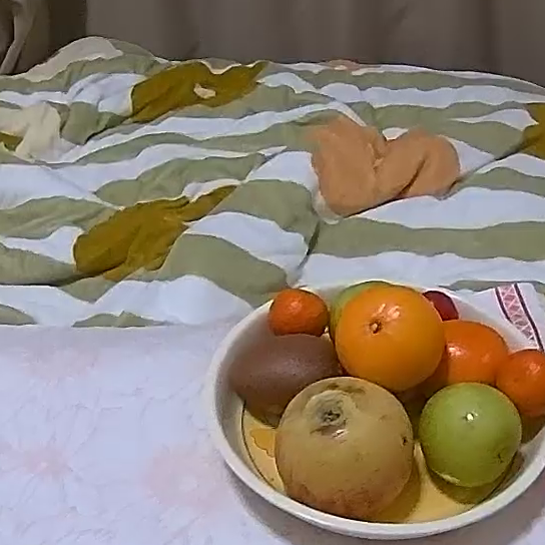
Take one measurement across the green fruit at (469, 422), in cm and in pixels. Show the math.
Physical size ~ 5.5 cm
Endpoints: (469, 383), (469, 487)
Apparent size = 487 - 383 = 104 px
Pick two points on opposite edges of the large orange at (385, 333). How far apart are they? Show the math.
Physical size ~ 6.0 cm
Endpoints: (339, 314), (443, 357)
Apparent size = sqrt((443 - 339)**2 + (357 - 314)**2) = 113 px
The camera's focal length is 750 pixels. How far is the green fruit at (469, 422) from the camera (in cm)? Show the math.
Distance from the camera = focal length * physical size / apparent size = 750 * 5.5 / 104 = 39.7 cm
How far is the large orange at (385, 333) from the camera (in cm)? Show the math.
Distance from the camera = focal length * physical size / apparent size = 750 * 6.0 / 113 = 39.8 cm
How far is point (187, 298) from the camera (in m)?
0.764
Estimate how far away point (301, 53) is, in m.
1.455
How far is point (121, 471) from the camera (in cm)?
42.2
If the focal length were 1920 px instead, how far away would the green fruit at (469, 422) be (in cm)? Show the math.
Distance from the camera = focal length * physical size / apparent size = 1920 * 5.5 / 104 = 101.5 cm
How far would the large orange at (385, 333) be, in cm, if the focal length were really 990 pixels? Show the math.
Distance from the camera = focal length * physical size / apparent size = 990 * 6.0 / 113 = 52.6 cm
